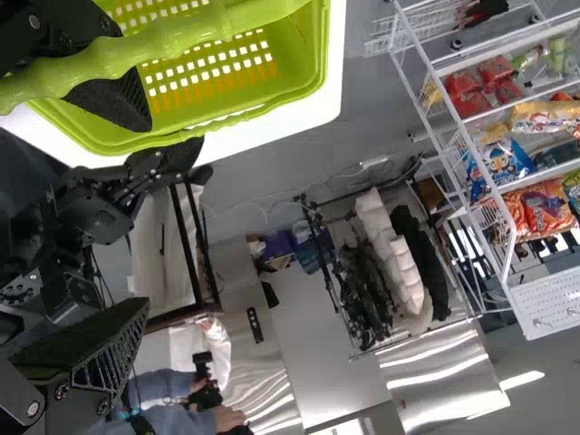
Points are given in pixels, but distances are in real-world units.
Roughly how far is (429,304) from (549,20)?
7.504 feet

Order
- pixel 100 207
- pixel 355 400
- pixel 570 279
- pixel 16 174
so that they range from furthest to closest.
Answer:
1. pixel 355 400
2. pixel 570 279
3. pixel 16 174
4. pixel 100 207

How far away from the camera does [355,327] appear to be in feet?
10.388

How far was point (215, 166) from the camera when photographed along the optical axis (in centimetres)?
248.9

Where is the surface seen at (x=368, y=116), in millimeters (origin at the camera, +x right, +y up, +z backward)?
(551, 681, -2477)

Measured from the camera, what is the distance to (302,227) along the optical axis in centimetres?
418.8

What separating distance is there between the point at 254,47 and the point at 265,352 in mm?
3677

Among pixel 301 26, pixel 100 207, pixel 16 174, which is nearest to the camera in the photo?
pixel 301 26

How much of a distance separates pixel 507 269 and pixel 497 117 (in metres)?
0.574

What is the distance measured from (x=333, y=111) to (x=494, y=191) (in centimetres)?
70.5

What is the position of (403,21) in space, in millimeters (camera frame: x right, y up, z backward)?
(466, 786, -1438)

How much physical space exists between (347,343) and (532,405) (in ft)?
6.941

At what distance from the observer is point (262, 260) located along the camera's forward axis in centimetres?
445.5

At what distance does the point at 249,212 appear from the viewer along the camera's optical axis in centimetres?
343.6

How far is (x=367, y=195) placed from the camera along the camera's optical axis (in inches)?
130.44

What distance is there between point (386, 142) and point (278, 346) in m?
2.308

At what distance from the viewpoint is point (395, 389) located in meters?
3.410

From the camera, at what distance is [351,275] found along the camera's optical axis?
123.72 inches

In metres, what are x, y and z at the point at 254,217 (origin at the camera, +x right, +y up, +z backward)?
(-0.353, -0.039, -3.596)

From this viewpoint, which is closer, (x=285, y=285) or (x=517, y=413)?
(x=517, y=413)

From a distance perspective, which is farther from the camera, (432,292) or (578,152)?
(432,292)

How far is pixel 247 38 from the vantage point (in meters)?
0.393

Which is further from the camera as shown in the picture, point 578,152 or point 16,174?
point 578,152
